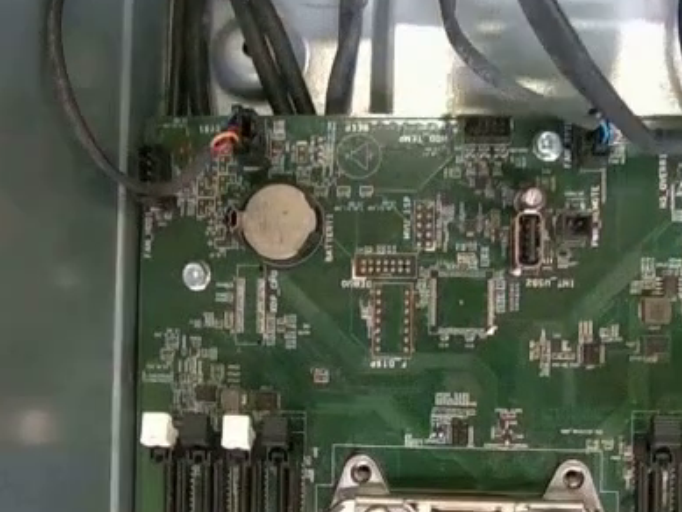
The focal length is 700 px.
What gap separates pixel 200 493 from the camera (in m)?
0.186

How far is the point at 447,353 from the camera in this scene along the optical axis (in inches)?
7.16

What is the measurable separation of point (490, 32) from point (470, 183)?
0.049m

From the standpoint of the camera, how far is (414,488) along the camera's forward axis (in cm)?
17.9

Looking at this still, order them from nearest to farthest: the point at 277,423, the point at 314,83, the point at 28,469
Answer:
1. the point at 28,469
2. the point at 277,423
3. the point at 314,83

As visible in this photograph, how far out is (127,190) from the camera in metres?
0.195

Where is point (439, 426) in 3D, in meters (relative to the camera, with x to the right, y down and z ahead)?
(0.026, 0.045, 0.180)

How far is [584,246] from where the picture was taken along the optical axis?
0.589 feet

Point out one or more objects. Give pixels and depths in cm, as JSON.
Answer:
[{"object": "green board", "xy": [435, 314], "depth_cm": 18.4}]

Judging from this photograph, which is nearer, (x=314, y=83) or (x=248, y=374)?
(x=248, y=374)

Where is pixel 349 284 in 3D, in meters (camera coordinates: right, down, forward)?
(0.003, 0.008, 0.188)

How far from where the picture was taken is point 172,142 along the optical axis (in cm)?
20.0

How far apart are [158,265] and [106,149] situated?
33 mm

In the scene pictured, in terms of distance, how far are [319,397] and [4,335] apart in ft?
0.253

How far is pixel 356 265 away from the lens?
0.619 ft

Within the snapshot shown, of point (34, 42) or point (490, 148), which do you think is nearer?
point (34, 42)

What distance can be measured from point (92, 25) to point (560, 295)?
5.32 inches

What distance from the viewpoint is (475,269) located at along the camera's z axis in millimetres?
183
